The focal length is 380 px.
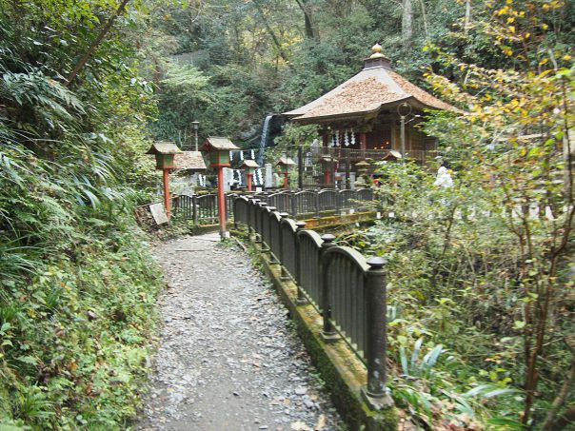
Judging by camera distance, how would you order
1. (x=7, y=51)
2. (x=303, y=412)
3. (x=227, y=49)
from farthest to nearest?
(x=227, y=49)
(x=7, y=51)
(x=303, y=412)

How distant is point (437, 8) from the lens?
75.9 feet

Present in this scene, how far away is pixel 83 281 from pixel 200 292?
9.19ft

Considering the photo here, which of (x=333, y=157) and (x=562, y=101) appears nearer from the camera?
(x=562, y=101)

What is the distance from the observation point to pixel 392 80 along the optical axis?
19.1 metres

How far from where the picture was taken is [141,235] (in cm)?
813

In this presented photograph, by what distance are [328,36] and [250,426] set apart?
3122 cm

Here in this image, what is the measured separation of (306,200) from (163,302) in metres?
5.91

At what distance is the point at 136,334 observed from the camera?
438 cm

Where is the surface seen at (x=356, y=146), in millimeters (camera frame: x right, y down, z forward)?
(3653, -3678, 20344)

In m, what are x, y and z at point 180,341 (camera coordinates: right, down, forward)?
(-1.38, 1.62, 4.95)

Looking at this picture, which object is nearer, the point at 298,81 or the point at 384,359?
the point at 384,359

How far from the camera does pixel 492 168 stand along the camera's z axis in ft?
13.1

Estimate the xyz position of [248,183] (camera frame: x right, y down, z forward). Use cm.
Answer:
(-177, -149, 1764)

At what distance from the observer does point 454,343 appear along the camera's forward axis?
470 centimetres

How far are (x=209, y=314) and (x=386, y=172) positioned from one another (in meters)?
3.78

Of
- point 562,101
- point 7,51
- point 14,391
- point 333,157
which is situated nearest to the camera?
point 14,391

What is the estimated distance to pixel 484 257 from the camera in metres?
5.14

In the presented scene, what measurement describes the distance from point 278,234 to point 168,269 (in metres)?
2.95

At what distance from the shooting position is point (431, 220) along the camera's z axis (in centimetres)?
581

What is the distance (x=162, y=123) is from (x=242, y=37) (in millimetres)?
11963

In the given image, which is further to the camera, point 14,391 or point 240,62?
point 240,62

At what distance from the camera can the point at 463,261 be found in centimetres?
562
